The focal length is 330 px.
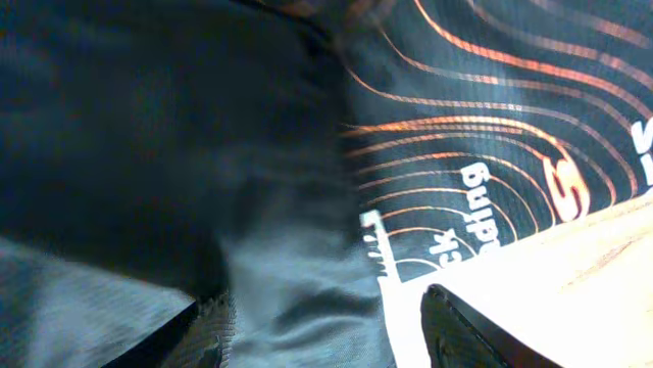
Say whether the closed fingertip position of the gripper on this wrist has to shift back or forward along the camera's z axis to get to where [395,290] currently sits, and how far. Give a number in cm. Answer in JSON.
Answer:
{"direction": "forward", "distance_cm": 2.6}

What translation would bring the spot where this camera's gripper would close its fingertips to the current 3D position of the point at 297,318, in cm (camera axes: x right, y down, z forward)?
(-1.0, 1.4, 2.2)

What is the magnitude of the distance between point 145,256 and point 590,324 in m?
0.178

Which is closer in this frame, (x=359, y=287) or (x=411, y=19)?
(x=411, y=19)

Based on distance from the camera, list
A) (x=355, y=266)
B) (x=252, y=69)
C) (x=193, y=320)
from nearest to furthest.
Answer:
(x=193, y=320) < (x=252, y=69) < (x=355, y=266)

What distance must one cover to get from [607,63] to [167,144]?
0.136 m

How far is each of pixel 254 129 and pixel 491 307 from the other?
112 millimetres

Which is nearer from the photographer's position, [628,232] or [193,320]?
[193,320]

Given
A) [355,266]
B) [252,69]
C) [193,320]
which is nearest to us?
[193,320]

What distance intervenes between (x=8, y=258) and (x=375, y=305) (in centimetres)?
11.8

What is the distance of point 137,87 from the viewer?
0.090 meters

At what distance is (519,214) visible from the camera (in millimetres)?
117

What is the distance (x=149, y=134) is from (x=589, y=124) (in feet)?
0.454

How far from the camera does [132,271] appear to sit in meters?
0.106

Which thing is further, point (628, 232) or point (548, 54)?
point (628, 232)

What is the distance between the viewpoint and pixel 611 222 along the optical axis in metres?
0.122

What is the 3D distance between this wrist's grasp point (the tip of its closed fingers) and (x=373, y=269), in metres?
0.029

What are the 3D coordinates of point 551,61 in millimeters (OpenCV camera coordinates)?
(68, -38, 101)

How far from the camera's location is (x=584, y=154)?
0.112 m

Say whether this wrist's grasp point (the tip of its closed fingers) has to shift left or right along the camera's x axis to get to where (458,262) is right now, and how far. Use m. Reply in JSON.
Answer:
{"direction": "right", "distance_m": 0.048}

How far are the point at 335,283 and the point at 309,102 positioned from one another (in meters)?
0.062

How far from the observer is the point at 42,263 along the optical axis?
100 millimetres

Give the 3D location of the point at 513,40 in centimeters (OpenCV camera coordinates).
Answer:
(5.5, -4.3, 9.8)

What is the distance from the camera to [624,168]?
115mm

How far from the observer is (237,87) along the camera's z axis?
0.307 ft

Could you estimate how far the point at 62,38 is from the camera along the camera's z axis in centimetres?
8.5

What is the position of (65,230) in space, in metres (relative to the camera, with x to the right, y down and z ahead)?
(-0.080, 0.014, 0.099)
